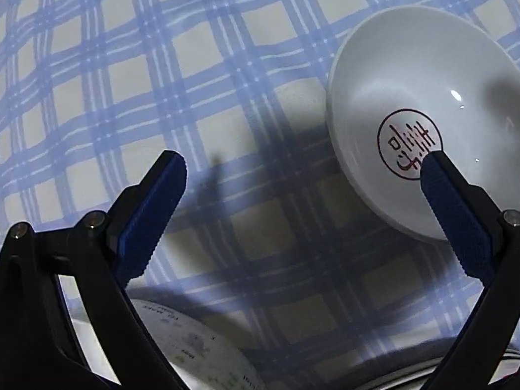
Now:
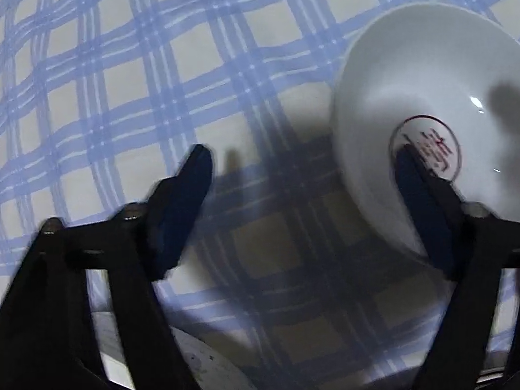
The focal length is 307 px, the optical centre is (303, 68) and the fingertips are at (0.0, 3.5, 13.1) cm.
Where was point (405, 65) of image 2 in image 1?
[392, 64]
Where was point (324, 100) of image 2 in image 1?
[318, 95]
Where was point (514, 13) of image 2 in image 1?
[497, 15]
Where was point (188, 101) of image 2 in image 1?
[189, 95]
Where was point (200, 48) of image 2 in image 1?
[200, 45]
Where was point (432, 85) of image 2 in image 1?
[417, 82]
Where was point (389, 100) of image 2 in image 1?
[376, 94]
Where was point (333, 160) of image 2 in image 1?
[330, 151]
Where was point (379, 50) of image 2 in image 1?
[368, 50]
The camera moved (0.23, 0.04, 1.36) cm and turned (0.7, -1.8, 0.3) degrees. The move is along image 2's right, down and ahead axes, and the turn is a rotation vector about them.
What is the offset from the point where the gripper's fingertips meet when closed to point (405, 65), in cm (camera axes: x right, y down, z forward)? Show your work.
Same point in image 1: (392, 64)
Lens distortion: small
With the camera's turn undone = (392, 64) rotated by (-0.7, 1.8, -0.3) degrees = (403, 67)
Parallax in x = 403 - 405 = -2 px, too small to triangulate
Estimated depth ~ 14.6 cm
Right of the camera ~ 5.0 cm
Down from the camera ~ -0.1 cm
From the fingertips = (right, down, depth) - fingertips = (5.0, -0.1, 14.6) - (0.0, 3.5, 13.1) = (5.0, -3.6, 1.5) cm
Between the fingers? no
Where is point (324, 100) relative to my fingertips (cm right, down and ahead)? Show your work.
Same point in image 1: (318, 95)
Lens distortion: small
With the camera's turn undone = (318, 95) rotated by (-0.7, 1.8, -0.3) degrees = (328, 99)
Parallax in x = 328 - 324 = 4 px, too small to triangulate
Estimated depth ~ 15.7 cm
Right of the camera = (x - centre x) * depth / focal length = (324 - 303) * 15.7 / 307 = 1.1 cm
Down from the camera = (y - centre y) * depth / focal length = (100 - 68) * 15.7 / 307 = 1.6 cm
From the fingertips = (right, down, depth) - fingertips = (1.1, 1.6, 15.7) - (0.0, 3.5, 13.1) = (1.1, -1.9, 2.6) cm
Between the fingers? no
